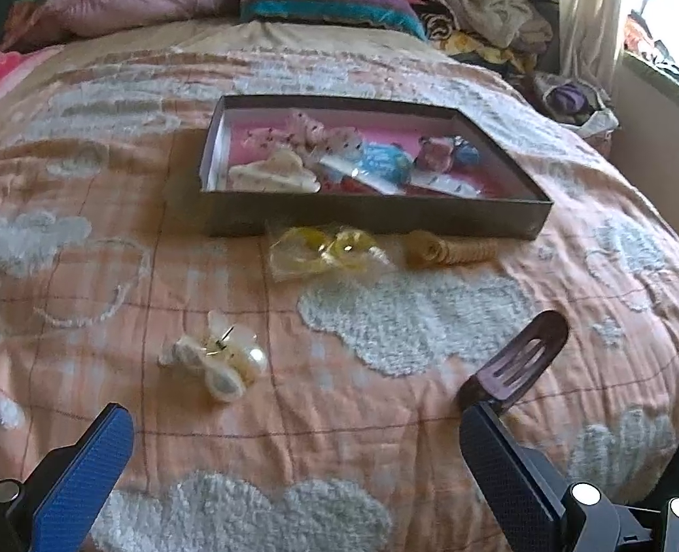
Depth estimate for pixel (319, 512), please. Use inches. 7.0 in
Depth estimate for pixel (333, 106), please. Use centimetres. 46.0 cm
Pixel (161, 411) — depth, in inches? 7.6 in
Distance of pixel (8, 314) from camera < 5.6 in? No
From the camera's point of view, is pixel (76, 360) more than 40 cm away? No
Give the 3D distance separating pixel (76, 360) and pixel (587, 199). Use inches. 22.5 in
